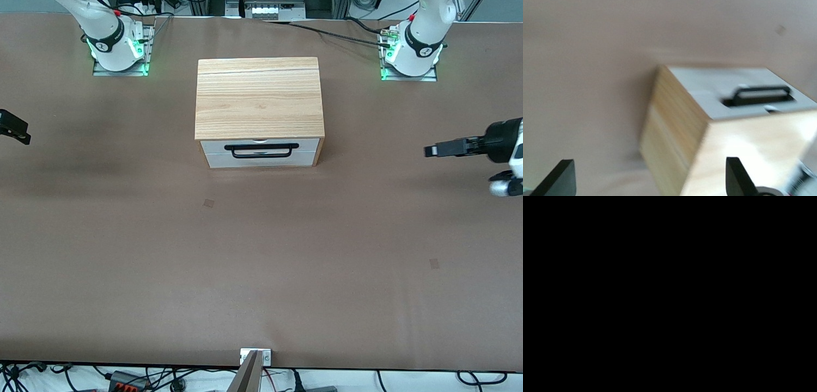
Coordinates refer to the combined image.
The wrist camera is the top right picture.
Query: For a two-finger grasp, how wide is the handle at pixel (759, 95)?
Result: roughly 37mm
Query: Depth estimate for the handle at pixel (759, 95), please.
Result: roughly 519mm
